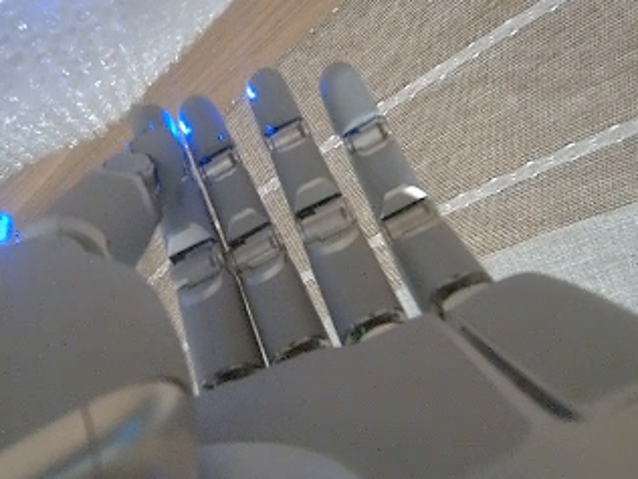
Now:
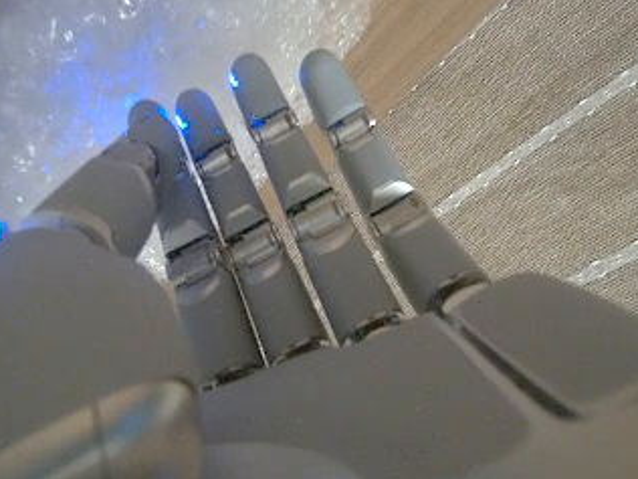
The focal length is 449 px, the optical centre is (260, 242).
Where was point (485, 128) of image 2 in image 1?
[451, 16]
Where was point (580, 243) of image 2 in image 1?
[519, 143]
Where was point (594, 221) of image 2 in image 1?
[536, 122]
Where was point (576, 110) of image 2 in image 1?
[540, 4]
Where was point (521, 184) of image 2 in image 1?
[476, 79]
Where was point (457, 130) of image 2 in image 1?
[423, 15]
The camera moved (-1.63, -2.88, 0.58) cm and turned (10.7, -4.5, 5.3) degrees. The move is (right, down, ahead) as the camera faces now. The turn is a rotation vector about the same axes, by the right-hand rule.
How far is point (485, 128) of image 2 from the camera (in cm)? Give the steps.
In image 1: (451, 16)
Lens distortion: small, but non-square pixels can throw off triangulation
Depth by eye ≈ 39.4 cm
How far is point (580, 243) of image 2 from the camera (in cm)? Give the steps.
In image 1: (519, 143)
Lens distortion: small, but non-square pixels can throw off triangulation
Depth by eye ≈ 36.5 cm
